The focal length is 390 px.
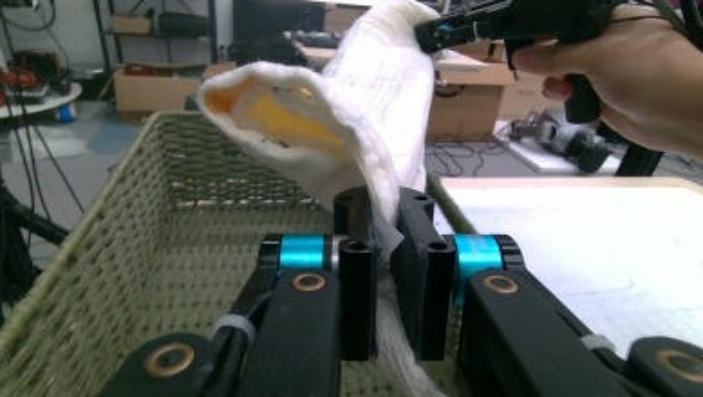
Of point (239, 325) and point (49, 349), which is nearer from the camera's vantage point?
point (239, 325)

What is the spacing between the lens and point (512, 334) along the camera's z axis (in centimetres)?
5.7

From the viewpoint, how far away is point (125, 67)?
2.46m

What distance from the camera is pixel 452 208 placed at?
1.020 ft

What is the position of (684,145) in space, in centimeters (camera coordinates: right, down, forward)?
(20.7, -3.3, 24.8)

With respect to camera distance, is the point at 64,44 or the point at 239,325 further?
the point at 64,44

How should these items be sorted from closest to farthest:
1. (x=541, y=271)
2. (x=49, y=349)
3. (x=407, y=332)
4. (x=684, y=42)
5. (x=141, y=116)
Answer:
1. (x=407, y=332)
2. (x=49, y=349)
3. (x=684, y=42)
4. (x=541, y=271)
5. (x=141, y=116)

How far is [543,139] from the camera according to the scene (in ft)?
8.36

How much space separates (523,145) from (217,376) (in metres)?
2.85

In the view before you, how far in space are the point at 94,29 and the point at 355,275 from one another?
10.652 feet

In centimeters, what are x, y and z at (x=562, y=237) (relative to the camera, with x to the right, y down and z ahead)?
(27.2, 5.0, 50.9)

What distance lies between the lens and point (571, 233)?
51.8 cm

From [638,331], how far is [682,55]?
265 mm

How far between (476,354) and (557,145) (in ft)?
9.05

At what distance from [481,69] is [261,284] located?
182.4 centimetres

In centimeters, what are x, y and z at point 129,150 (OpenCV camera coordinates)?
(-18.6, -4.0, 32.3)

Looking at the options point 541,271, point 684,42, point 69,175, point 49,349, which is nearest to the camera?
point 49,349

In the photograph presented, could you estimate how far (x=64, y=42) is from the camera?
2.57 meters

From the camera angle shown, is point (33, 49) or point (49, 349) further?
point (33, 49)

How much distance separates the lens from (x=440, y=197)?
32.5 cm

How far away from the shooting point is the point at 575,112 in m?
0.31

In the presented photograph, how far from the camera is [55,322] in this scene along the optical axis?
20.2 cm

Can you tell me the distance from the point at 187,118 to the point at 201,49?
2766 mm
